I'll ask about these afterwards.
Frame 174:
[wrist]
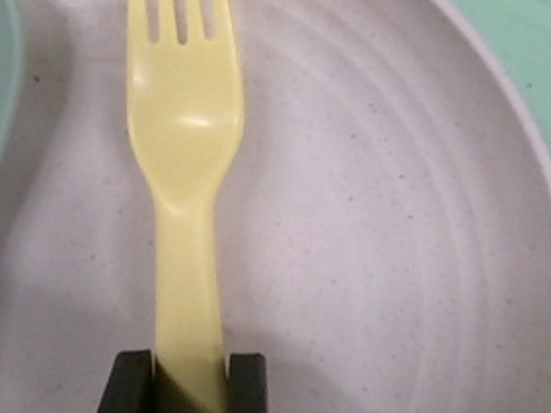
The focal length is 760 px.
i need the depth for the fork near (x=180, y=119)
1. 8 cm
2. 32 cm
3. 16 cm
3
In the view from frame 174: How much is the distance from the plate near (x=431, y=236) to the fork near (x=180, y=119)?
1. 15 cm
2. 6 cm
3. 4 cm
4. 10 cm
2
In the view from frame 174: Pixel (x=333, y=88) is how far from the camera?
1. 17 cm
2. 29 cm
1
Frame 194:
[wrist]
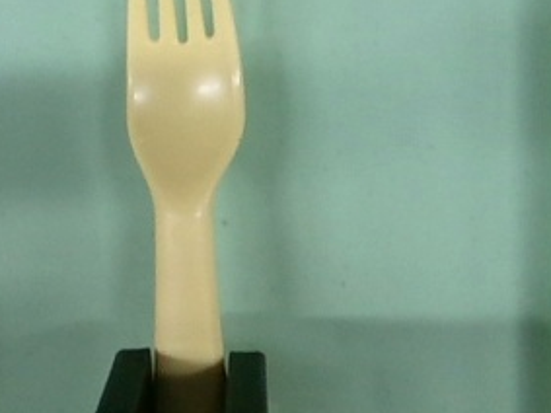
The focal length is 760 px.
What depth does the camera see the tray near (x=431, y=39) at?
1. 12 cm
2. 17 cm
2
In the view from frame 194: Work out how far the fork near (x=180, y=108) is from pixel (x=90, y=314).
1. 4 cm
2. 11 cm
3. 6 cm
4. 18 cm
3
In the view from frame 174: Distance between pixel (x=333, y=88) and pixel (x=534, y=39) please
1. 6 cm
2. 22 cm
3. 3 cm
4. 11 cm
1
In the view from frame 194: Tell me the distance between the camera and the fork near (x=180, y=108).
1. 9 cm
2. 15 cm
2
